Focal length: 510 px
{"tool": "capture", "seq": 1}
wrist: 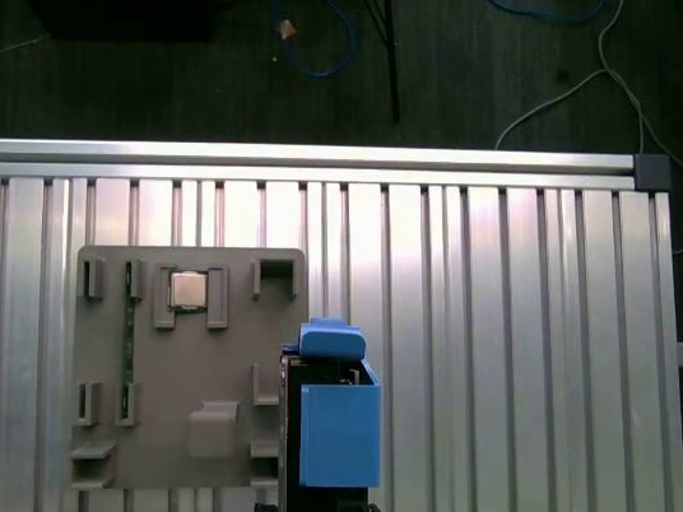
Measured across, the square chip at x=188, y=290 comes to 1.3 in.
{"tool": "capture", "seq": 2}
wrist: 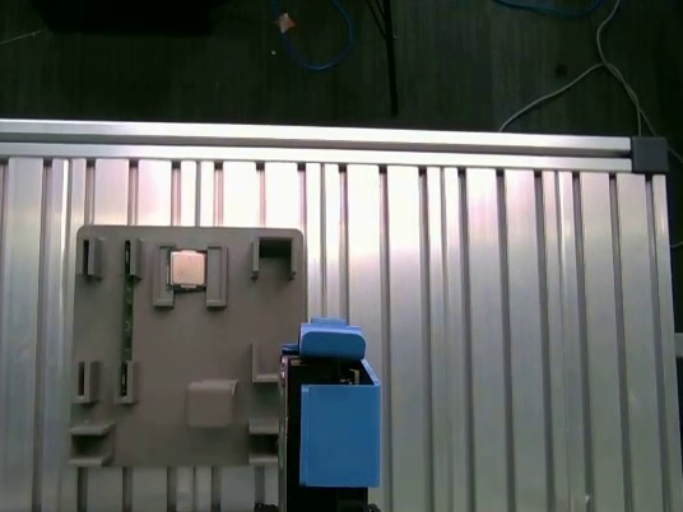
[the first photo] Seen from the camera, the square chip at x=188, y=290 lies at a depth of 17.7 in.
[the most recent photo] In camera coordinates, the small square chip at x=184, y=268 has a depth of 17.7 in.
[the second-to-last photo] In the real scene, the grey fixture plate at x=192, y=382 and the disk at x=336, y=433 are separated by 13.7 in, point to point.
